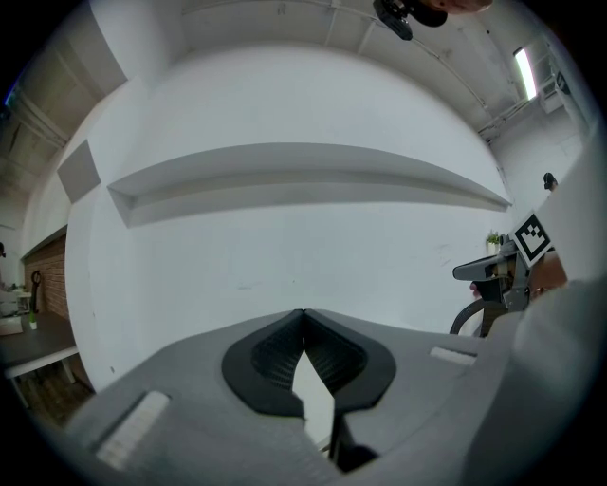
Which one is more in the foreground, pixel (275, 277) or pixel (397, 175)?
pixel (275, 277)
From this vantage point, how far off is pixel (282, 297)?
48.6 cm
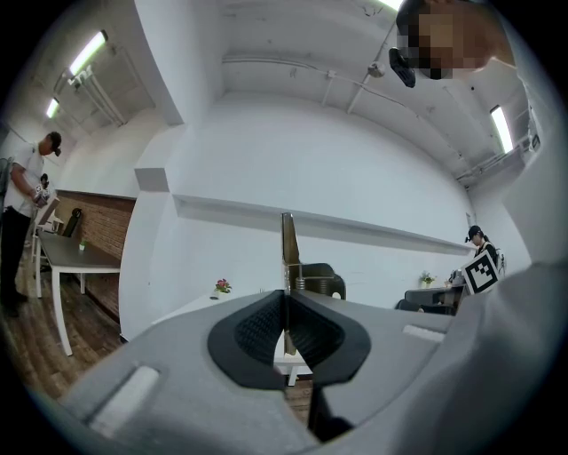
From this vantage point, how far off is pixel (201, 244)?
101.0 cm
